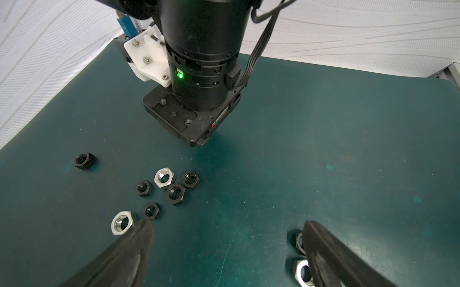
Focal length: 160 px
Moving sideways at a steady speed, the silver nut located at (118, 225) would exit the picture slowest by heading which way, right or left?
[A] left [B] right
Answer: B
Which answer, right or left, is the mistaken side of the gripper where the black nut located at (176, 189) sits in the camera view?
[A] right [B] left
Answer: A
